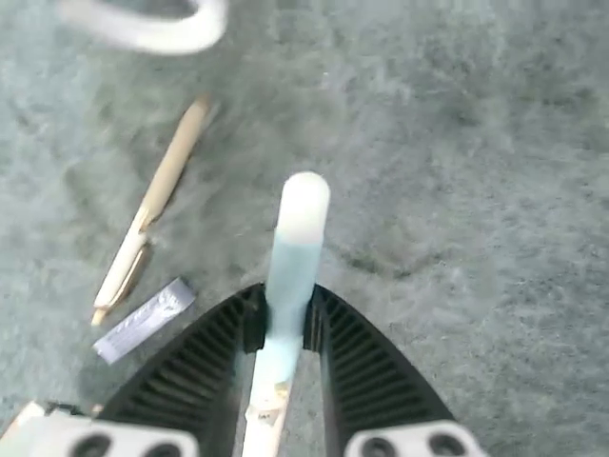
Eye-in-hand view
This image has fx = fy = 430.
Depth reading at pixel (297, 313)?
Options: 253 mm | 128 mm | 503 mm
128 mm
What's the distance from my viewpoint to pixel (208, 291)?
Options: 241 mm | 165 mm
241 mm
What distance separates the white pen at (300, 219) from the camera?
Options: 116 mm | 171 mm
116 mm
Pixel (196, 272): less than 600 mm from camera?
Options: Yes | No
Yes
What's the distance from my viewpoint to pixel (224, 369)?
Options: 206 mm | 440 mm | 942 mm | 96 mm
96 mm
